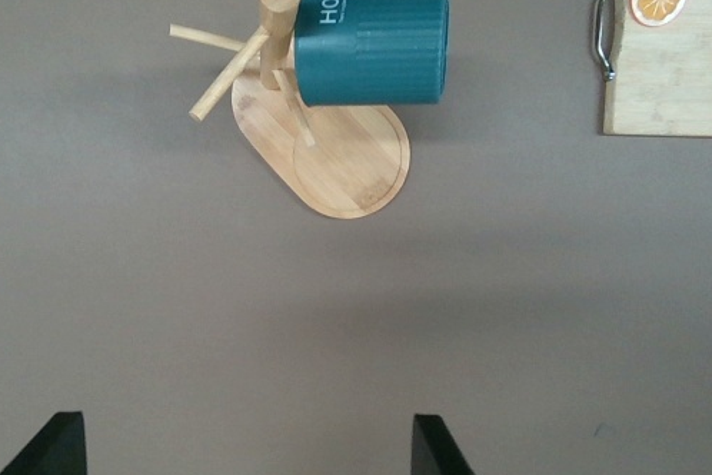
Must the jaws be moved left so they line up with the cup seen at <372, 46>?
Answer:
No
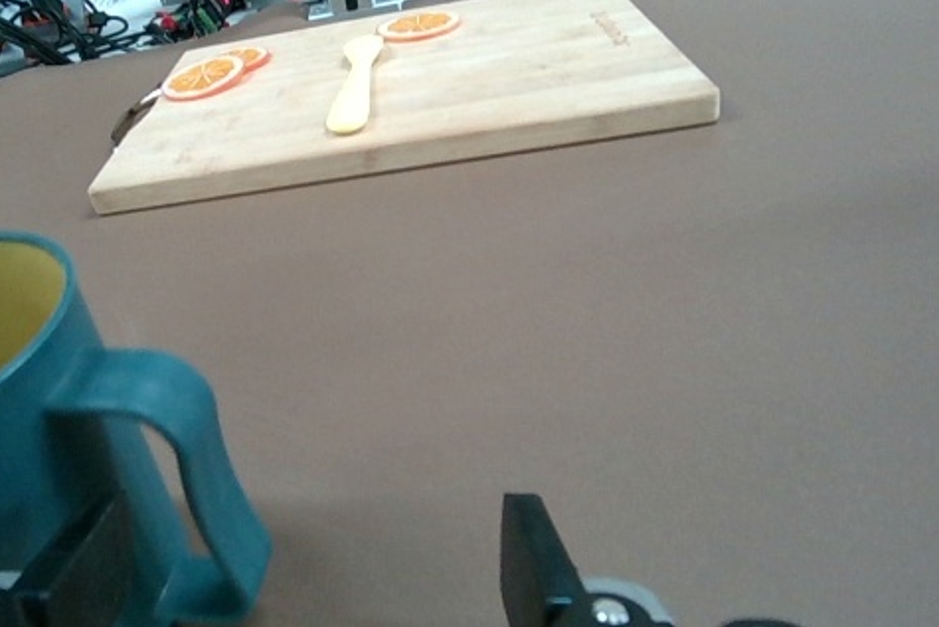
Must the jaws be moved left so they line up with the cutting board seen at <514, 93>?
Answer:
No
